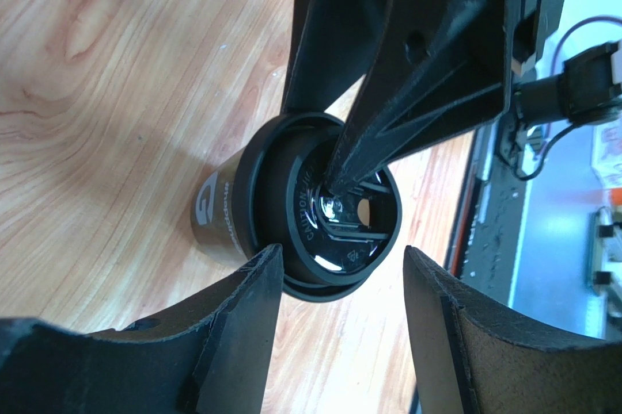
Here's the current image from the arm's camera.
forward gap from fingertips along the gripper's axis to the lid at (352, 215) (m) ... 0.028
